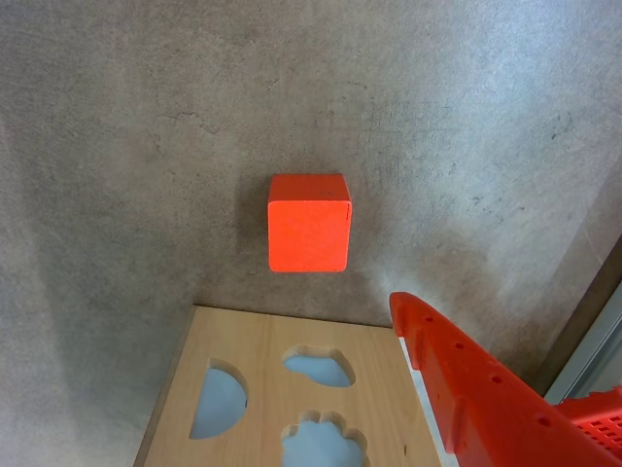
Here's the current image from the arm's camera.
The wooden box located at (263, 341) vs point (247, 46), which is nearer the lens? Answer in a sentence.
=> Comparing how far the wooden box located at (263, 341) and point (247, 46) are from the camera, the nearer is point (247, 46).
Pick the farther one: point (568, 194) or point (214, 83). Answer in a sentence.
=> Checking point (568, 194) against point (214, 83), the farther from the camera turns out to be point (568, 194).
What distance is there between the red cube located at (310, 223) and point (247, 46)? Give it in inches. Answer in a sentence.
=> Point (247, 46) lies at a distance from the red cube located at (310, 223) of about 2.3 inches.
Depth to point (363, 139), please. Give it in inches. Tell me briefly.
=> The depth of point (363, 139) is 11.1 inches.
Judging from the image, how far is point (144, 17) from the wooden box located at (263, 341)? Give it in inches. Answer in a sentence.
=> The wooden box located at (263, 341) lies at a distance from point (144, 17) of about 5.6 inches.
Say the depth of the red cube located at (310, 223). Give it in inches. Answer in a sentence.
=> The distance between the lens and the red cube located at (310, 223) is 10.0 inches.
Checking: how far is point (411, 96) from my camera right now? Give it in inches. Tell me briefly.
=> Point (411, 96) is at a depth of 10.8 inches.
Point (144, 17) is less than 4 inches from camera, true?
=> No.
